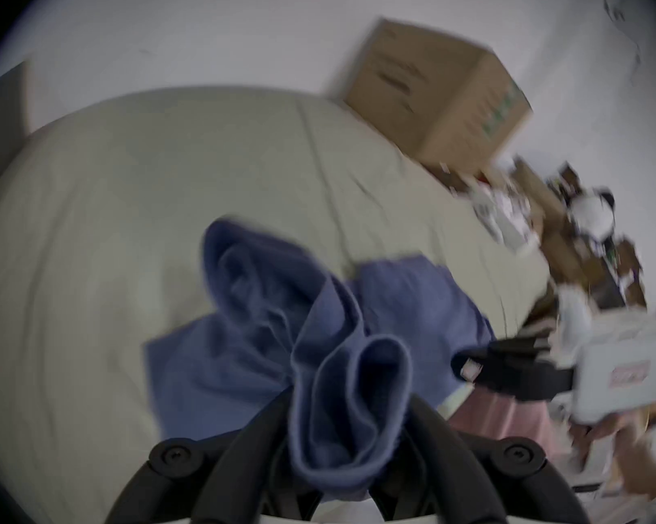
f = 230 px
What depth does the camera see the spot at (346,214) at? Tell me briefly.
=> 37.9 cm.
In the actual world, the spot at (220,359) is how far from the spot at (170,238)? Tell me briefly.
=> Around 16.9 cm.
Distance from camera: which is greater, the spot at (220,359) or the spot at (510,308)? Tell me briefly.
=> The farther one is the spot at (510,308).
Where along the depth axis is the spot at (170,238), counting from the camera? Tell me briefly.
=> About 24.8 cm from the camera.
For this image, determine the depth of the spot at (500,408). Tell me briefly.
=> 23.0 cm or so.
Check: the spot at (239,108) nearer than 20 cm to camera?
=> No.
